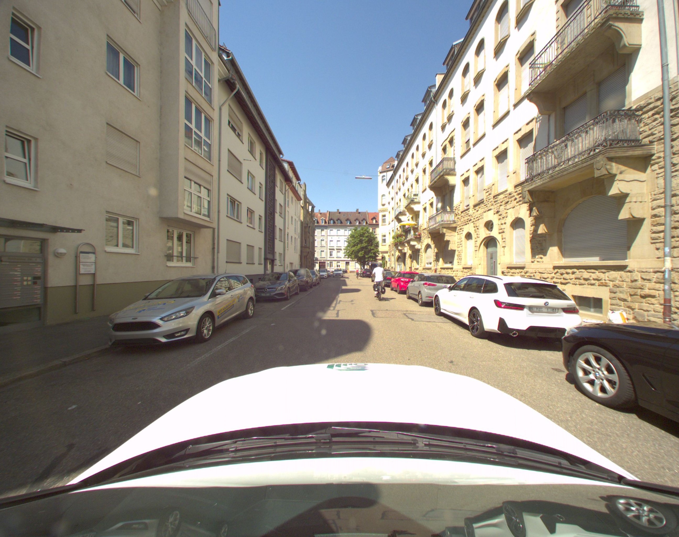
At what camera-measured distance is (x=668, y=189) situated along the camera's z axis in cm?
603

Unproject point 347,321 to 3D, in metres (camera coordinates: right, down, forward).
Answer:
(0.09, 1.53, 7.22)

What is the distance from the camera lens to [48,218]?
646 cm

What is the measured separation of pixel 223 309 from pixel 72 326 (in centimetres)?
409

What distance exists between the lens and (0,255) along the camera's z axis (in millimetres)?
5685

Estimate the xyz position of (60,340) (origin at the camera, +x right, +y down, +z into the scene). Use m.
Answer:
(-6.08, 1.56, 5.44)

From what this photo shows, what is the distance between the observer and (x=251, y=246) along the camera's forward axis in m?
19.9

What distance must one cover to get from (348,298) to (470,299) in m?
7.48

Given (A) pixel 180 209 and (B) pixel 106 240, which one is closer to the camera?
(B) pixel 106 240

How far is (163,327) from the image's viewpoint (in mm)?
4781

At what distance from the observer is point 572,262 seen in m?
8.44

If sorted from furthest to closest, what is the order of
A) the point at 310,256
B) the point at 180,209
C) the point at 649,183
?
the point at 310,256, the point at 180,209, the point at 649,183

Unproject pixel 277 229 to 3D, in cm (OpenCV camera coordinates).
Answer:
(-734, -415, 2810)

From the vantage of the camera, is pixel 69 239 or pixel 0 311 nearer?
pixel 0 311

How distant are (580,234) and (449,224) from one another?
897 centimetres

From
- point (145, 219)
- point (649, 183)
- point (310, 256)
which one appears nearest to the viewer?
point (649, 183)

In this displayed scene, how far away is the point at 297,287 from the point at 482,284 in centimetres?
1113

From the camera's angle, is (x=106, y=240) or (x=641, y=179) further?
(x=106, y=240)

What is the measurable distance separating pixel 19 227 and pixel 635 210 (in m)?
15.0

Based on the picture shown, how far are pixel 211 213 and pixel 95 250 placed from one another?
538 centimetres

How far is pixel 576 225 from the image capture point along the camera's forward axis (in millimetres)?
8667

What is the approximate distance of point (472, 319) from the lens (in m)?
6.11

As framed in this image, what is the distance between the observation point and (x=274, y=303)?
39.5ft
